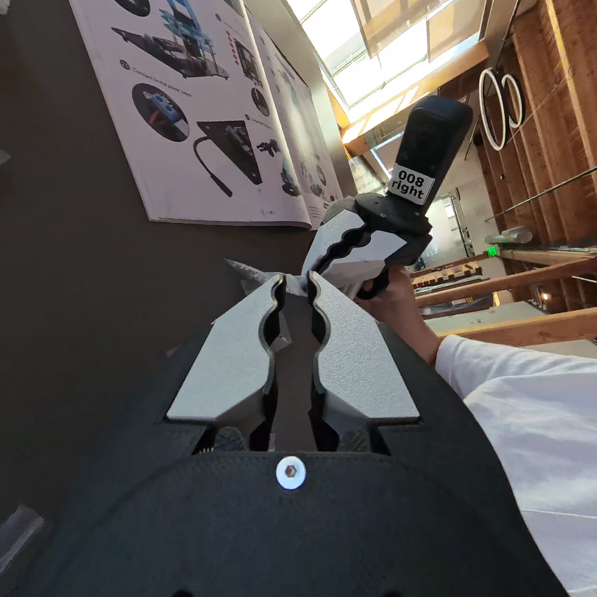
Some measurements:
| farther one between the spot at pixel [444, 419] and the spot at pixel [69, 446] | spot at pixel [69, 446] |
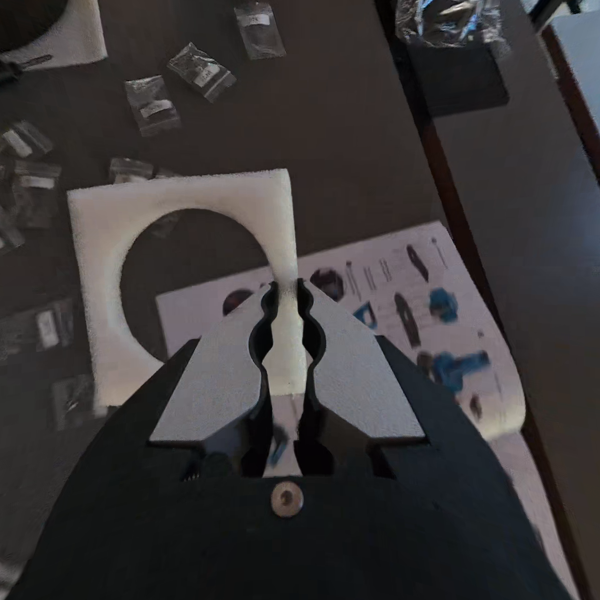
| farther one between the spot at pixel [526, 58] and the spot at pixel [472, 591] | spot at pixel [526, 58] |
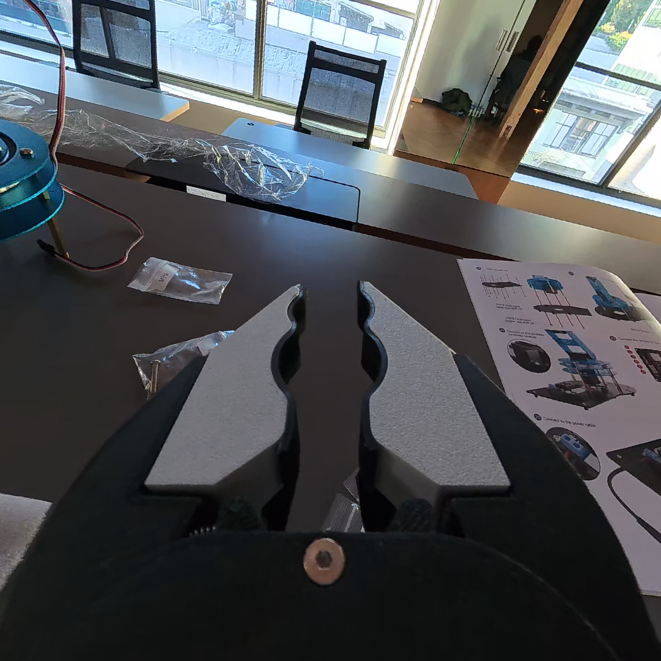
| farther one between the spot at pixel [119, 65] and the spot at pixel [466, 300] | spot at pixel [119, 65] |
